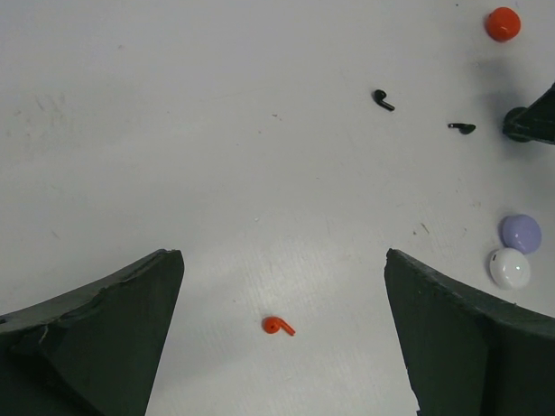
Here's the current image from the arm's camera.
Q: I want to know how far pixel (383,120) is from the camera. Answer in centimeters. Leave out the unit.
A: 43.0
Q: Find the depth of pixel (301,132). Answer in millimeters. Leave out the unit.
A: 399
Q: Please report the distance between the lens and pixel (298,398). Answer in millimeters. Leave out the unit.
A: 333
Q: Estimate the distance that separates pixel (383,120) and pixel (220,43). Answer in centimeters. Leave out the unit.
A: 21.0
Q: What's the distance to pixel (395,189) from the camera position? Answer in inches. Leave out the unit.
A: 16.3
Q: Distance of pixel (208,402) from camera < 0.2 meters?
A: no
